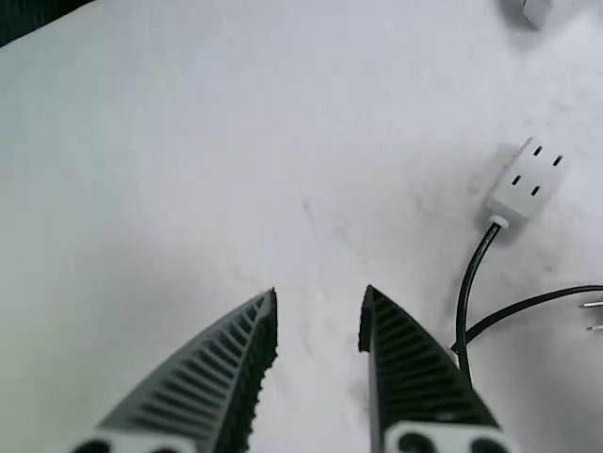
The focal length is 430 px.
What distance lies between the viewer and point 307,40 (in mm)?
282

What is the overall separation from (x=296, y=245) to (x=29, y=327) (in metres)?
0.20

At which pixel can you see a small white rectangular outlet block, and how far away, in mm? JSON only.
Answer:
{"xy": [527, 179], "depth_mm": 247}

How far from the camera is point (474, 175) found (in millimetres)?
254

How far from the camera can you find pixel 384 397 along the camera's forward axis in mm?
87

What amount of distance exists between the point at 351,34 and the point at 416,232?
0.13 m

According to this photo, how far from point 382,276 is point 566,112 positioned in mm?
141

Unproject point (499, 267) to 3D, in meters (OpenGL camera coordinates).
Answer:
(0.119, -0.026, -0.247)

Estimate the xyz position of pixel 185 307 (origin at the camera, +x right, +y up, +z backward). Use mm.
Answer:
(-71, -57, -284)

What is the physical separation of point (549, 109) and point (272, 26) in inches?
7.06

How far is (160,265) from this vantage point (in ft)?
0.96

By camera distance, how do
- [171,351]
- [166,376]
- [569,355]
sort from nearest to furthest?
[166,376], [569,355], [171,351]

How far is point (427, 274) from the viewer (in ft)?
0.83

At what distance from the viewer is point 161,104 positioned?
0.30 m

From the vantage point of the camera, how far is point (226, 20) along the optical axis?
0.30m

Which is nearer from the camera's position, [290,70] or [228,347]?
[228,347]

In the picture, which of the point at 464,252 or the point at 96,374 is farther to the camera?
the point at 96,374

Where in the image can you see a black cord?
(469,275)

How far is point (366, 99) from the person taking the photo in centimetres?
27.1

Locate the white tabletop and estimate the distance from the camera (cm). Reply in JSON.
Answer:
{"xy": [189, 142], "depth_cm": 29.7}
